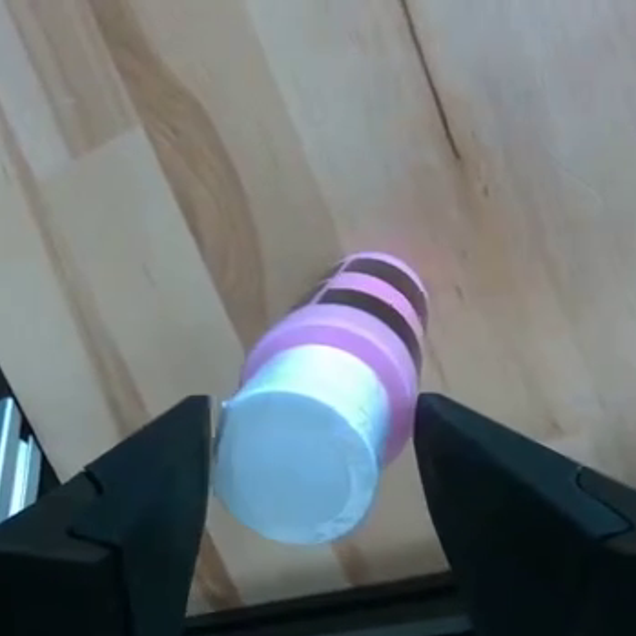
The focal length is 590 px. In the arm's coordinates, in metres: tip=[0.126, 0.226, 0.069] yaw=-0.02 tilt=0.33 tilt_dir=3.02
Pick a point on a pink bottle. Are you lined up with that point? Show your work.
Pink bottle: pixel (319, 412)
Where the gripper would land: (327, 423)
Gap right in the image ≈ 0.004 m
Gap up in the image ≈ 0.013 m
Image right, in the arm's axes = (cos(yaw), sin(yaw)) = (cos(-0.02), sin(-0.02)) = (1.000, -0.020)
Image up, in the arm's axes = (-sin(yaw), cos(yaw)) = (0.020, 1.000)
Move = gap right * image right + gap up * image up = 0.004 * (1.000, -0.020) + 0.013 * (0.020, 1.000) = (0.004, 0.013) m
New position = tip + move = (0.126, 0.226) + (0.004, 0.013) = (0.130, 0.239) m
Distance to move = sqrt(0.004^2 + 0.013^2) = 0.014 m
Lined up (within 0.02 m)? 0.014 < 0.02, so yes
